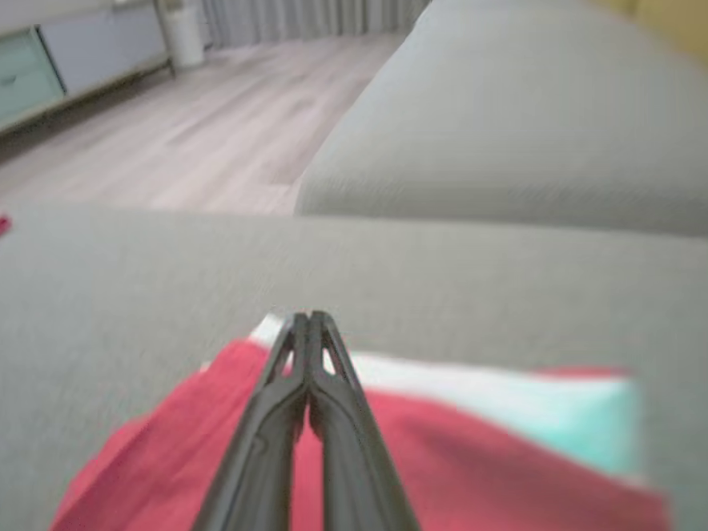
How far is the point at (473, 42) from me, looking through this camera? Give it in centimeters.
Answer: about 81.3 centimeters
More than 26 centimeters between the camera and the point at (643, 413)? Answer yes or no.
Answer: no
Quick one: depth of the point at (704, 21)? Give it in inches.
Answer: about 30.7 inches
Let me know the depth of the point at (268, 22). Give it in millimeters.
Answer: about 3325 millimeters
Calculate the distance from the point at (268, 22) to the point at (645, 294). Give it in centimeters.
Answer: about 380.4 centimeters
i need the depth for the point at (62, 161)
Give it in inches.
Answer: about 62.7 inches
